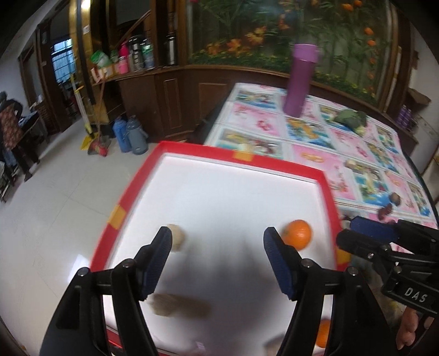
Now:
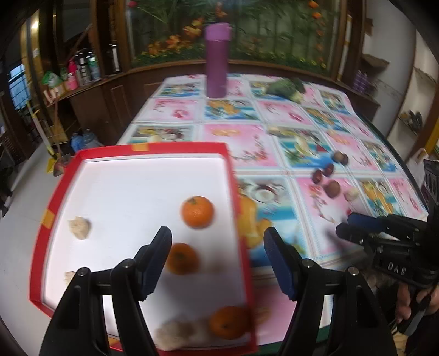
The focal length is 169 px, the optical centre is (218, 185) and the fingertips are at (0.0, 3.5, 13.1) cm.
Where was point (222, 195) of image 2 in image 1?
[320, 221]
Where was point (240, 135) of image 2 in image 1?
[324, 162]
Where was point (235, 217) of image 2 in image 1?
[335, 245]
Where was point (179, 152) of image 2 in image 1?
[282, 170]
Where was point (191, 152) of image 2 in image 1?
[293, 173]
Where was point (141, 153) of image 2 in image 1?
[241, 162]
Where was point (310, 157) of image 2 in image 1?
[375, 195]
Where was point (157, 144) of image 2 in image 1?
[262, 157]
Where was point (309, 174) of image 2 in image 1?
[375, 211]
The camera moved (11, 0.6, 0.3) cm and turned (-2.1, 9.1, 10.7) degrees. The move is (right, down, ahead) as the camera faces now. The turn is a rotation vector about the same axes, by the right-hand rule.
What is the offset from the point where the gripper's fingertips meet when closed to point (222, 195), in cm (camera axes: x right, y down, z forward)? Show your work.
Match in image 1: (320, 221)
Lens distortion: too large to triangulate
Depth: about 21.8 cm
Right of the camera = (x - centre x) * depth / focal length = (222 - 218) * 21.8 / 169 = 0.5 cm
Down from the camera = (y - centre y) * depth / focal length = (195 - 185) * 21.8 / 169 = 1.3 cm
From the fingertips = (right, down, depth) - fingertips = (0.5, 1.3, 21.8) - (0.0, 3.5, 13.1) = (0.5, -2.2, 8.7) cm
Would the fingertips close on that exact spot? no
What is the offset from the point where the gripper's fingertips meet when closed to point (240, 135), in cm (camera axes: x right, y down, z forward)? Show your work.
Match in image 1: (324, 162)
Lens distortion: too large to triangulate
Depth: about 31.5 cm
Right of the camera: about 4.3 cm
Down from the camera: about -9.7 cm
From the fingertips = (right, down, depth) - fingertips = (4.3, -9.7, 31.5) - (0.0, 3.5, 13.1) = (4.3, -13.2, 18.4) cm
Would the fingertips close on that exact spot? no
